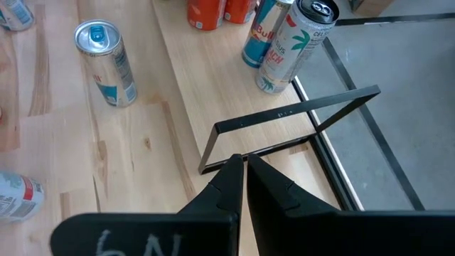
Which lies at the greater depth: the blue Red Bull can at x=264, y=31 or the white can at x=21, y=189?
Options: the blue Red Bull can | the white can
the blue Red Bull can
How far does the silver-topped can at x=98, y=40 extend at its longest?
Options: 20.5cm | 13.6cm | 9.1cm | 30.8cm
13.6cm
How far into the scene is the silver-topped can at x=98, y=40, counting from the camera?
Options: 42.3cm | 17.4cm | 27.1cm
27.1cm
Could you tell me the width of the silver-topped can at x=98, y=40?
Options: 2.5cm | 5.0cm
5.0cm
